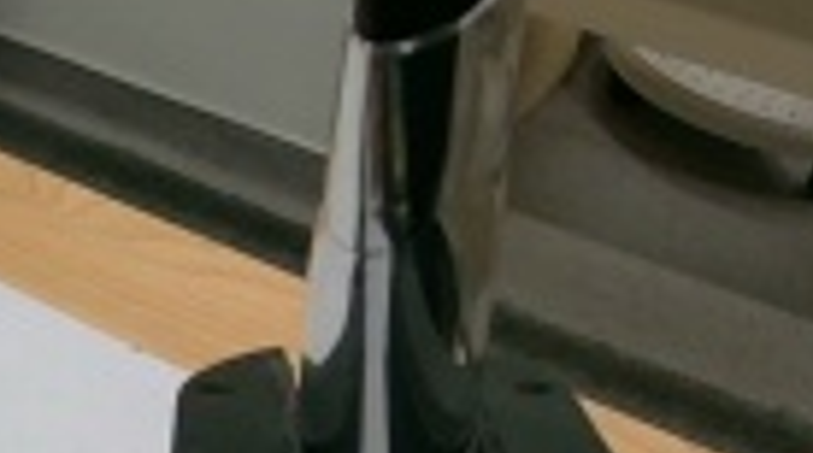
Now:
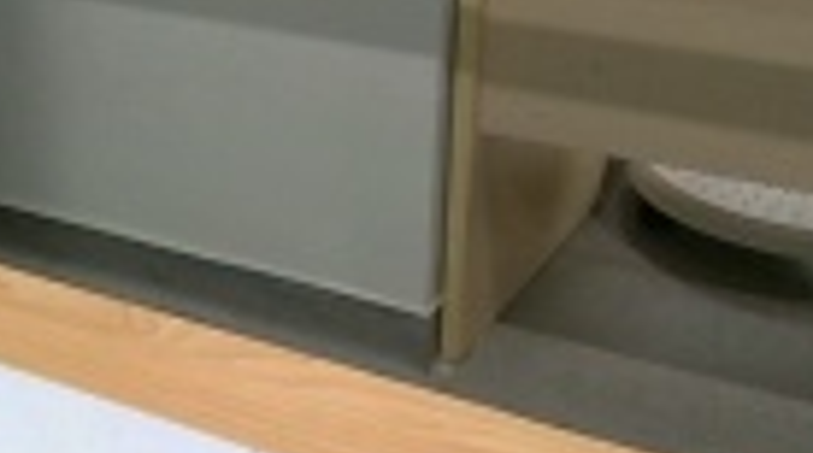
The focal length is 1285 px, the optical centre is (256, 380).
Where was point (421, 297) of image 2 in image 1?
hidden
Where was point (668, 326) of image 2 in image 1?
[623, 208]
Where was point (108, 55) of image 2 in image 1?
out of view
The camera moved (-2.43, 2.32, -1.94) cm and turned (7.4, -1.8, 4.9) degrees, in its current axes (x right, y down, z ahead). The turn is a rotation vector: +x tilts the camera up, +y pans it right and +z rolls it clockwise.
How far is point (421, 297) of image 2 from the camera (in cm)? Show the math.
Match in image 1: hidden, so can't triangulate
Depth by eye: about 164.0 cm
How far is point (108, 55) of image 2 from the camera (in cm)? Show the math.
Match in image 1: out of view, so can't triangulate
Depth by eye: about 171.0 cm
